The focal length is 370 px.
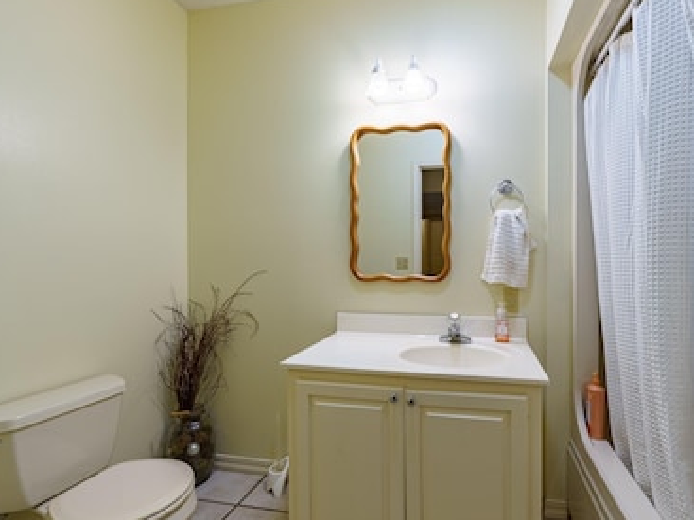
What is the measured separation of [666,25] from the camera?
2.39 feet

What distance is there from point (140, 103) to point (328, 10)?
957 millimetres

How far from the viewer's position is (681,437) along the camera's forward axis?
0.70 meters

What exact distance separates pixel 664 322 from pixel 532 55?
1279mm

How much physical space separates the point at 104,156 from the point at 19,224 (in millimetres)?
424

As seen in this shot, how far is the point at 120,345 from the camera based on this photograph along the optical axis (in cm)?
179

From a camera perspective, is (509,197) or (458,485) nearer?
(458,485)

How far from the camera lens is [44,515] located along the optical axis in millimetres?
1305

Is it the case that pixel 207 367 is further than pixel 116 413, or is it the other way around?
pixel 207 367

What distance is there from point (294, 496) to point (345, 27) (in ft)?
6.50

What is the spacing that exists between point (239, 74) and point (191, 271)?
40.4 inches

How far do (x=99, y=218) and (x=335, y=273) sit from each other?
97cm

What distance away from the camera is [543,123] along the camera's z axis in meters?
1.48

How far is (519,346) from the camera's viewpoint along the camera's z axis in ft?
4.63

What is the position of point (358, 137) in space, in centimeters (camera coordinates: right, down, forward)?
(9, -57, 176)

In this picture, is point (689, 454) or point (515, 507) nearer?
point (689, 454)

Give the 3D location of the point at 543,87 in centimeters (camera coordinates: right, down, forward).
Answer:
(87, -74, 147)

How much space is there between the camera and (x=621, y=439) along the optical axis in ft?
3.54

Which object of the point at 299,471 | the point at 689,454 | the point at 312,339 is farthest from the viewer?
the point at 312,339

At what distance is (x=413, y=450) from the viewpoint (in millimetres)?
1160

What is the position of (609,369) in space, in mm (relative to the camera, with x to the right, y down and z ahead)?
(914, 377, 1116)

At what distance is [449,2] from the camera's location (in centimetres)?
161

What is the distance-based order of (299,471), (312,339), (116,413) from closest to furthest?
1. (299,471)
2. (116,413)
3. (312,339)
